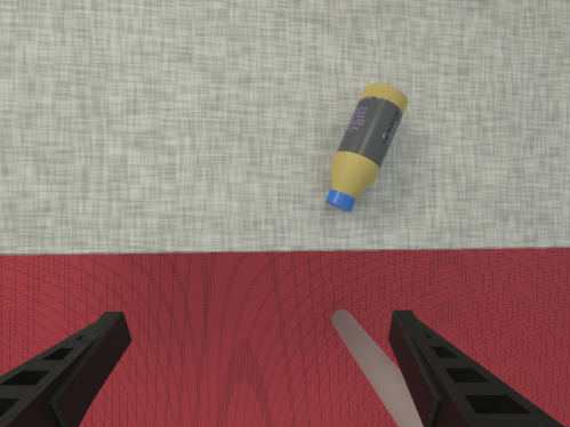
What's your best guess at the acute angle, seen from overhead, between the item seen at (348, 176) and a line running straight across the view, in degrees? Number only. 66
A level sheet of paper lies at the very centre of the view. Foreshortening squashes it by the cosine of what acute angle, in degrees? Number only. 4
